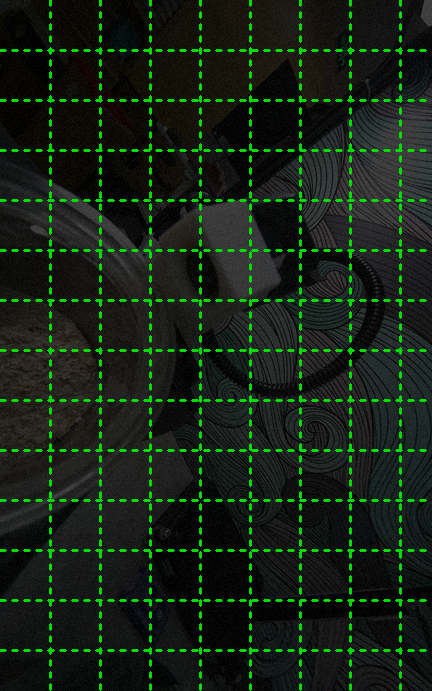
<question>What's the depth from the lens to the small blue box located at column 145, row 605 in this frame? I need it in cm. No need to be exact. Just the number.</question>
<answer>43</answer>
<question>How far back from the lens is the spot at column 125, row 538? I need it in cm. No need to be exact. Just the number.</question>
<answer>47</answer>
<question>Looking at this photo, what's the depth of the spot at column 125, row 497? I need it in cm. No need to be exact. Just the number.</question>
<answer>50</answer>
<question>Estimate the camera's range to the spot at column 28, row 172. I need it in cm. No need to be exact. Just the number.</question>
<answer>7</answer>
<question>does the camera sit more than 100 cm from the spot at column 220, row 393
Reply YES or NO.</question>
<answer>NO</answer>
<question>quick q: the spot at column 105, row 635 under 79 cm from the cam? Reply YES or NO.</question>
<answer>YES</answer>
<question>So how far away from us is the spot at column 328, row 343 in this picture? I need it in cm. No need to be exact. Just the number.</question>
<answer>59</answer>
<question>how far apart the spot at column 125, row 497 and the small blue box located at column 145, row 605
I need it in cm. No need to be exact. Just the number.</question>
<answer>18</answer>
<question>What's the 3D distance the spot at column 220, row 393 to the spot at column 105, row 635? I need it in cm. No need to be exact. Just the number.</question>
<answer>49</answer>
